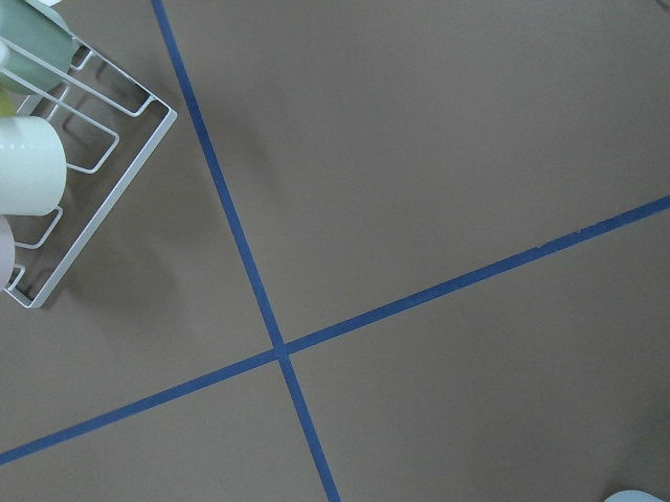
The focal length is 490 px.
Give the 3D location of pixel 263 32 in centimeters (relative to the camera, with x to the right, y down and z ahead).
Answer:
(-6.6, -20.3, 44.7)

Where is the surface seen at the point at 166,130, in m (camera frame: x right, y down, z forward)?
(-0.156, -0.114, 0.450)

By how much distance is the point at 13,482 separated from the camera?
1.474 feet

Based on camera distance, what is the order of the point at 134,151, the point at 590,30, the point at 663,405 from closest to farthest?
the point at 663,405 → the point at 590,30 → the point at 134,151

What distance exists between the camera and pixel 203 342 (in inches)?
17.07

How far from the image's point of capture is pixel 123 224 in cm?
45.1

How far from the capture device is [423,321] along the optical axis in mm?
409

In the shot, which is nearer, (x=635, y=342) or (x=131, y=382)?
(x=635, y=342)

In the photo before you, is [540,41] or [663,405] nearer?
[663,405]

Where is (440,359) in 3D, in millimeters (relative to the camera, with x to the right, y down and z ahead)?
(87, 88, 405)

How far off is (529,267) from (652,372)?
124 mm

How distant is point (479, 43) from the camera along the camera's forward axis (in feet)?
1.376

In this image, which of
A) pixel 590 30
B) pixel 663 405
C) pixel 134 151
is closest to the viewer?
pixel 663 405

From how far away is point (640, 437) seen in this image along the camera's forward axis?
380mm

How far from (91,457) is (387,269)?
0.318 m

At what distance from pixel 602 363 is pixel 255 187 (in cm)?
32.4

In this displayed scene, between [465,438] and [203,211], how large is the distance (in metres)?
0.298

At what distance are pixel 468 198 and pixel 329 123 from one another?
0.138 m

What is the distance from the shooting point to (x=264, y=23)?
447 mm

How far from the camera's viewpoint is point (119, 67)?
46.2 centimetres

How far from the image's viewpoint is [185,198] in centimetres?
44.5

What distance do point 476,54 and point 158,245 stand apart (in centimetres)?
32.8

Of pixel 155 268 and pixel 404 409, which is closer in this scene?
pixel 404 409
